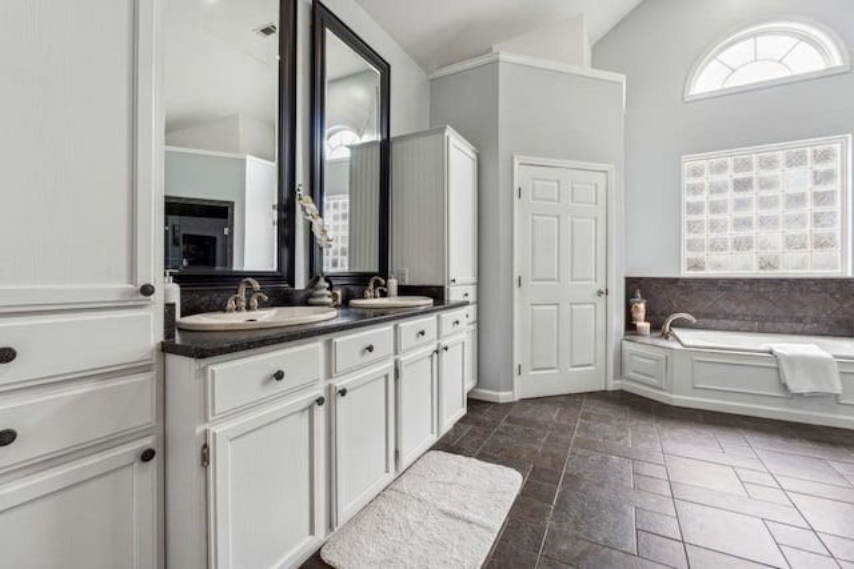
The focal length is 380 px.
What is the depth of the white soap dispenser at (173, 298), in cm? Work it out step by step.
Endpoints: (172, 270), (175, 320)
Physical size ~ 15.6 cm
Apparent size = sqrt((175 - 172)**2 + (320 - 270)**2) = 50 px
Depth = focal length * physical size / apparent size = 380 * 15.6 / 50 = 118.6 cm
